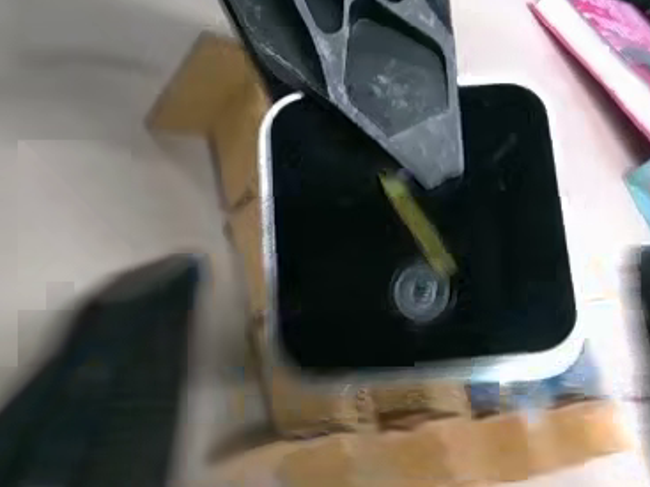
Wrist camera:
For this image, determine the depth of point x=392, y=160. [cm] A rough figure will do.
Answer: The camera is 10 cm from point x=392, y=160.
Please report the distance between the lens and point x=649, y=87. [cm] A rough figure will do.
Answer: 52 cm.
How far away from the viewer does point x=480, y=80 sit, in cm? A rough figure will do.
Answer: Around 10 cm.
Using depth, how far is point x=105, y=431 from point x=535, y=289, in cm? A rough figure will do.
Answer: I get 6 cm.
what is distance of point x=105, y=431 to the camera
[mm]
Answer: Roughly 67 mm.
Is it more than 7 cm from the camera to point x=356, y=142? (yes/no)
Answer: yes
